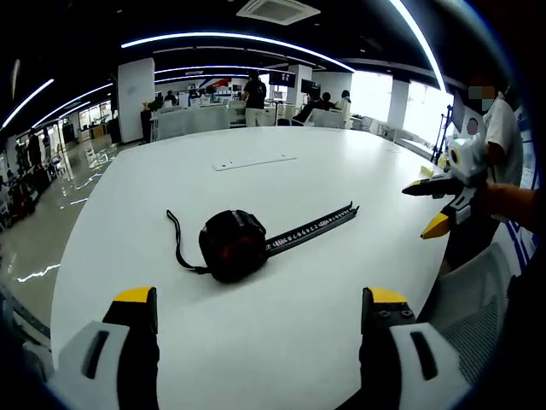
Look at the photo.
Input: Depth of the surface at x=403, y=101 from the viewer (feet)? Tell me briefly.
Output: About 11.5 feet.
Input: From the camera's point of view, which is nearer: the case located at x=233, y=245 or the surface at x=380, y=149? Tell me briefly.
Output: The case located at x=233, y=245 sits closer.
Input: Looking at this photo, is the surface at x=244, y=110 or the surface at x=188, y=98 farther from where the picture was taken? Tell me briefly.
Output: Farther: the surface at x=188, y=98
